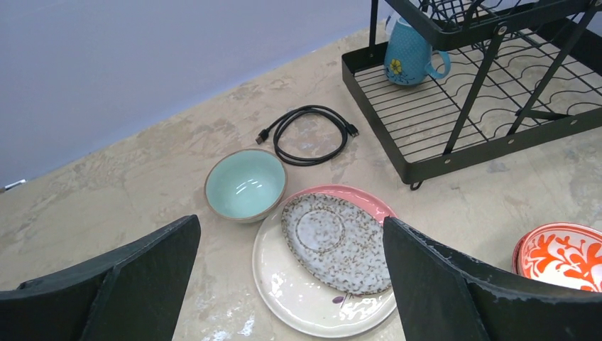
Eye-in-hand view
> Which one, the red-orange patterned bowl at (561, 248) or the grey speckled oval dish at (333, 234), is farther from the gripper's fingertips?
red-orange patterned bowl
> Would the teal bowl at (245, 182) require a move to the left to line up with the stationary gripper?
No
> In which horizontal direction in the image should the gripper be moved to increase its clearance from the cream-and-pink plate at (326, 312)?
left
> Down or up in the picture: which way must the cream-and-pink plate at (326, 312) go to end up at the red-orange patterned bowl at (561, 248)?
up
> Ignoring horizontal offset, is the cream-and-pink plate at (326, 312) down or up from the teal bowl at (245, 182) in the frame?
down
